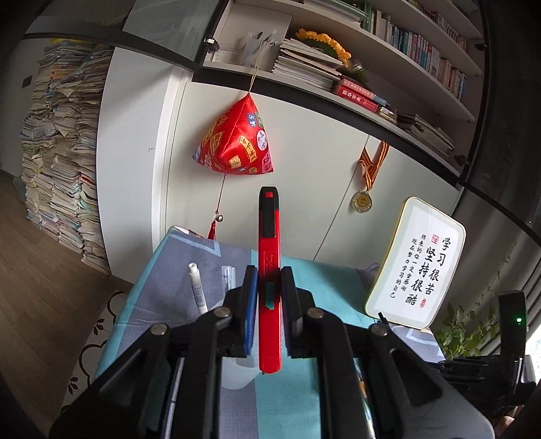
Operator: I wonder if the point at (208, 266) is further away from the camera than the point at (356, 219).
Robot: no
Operator: Length of the straight line joining the point at (356, 219) and the point at (270, 111) (centimetres)?
Robot: 42.3 cm
Operator: In this image, which is closer: the point at (270, 111) or the point at (237, 201)?
Robot: the point at (270, 111)
